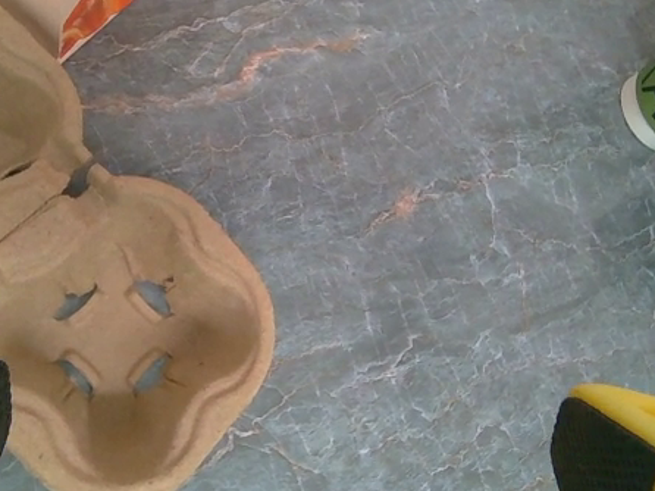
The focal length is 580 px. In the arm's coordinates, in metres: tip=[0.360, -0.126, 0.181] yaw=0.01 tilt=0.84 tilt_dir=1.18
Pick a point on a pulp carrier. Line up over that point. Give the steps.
Pulp carrier: pixel (96, 327)
Going straight down, the gripper lands at: (118, 391)
Offset right in the image: about -0.012 m
Offset up in the image: about 0.026 m
Image right, in the arm's axes = (cos(yaw), sin(yaw)) = (cos(0.01), sin(0.01)) = (1.000, 0.010)
Image up, in the arm's axes = (-sin(yaw), cos(yaw)) = (-0.010, 1.000)
Move = offset right * image right + offset up * image up = -0.012 * (1.000, 0.010) + 0.026 * (-0.010, 1.000) = (-0.012, 0.026) m
Target = tip + move = (0.360, -0.126) + (-0.012, 0.026) = (0.348, -0.100) m
Distance to move = sqrt((-0.012)^2 + 0.026^2) = 0.029 m
Lined up already (within 0.02 m)? 0.029 >= 0.02, so no
